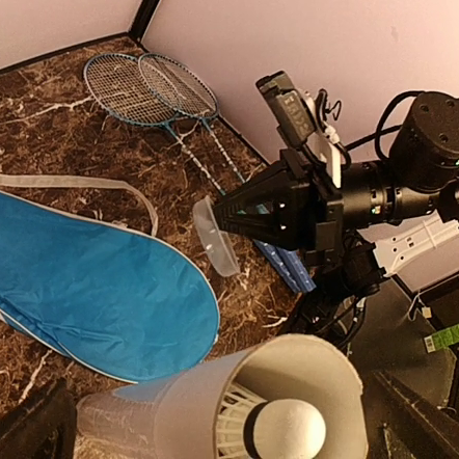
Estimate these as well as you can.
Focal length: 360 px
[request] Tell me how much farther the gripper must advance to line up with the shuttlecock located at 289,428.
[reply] approximately 0.005 m
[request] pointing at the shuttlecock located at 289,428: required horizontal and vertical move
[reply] 0.025 m to the right; 0.027 m down
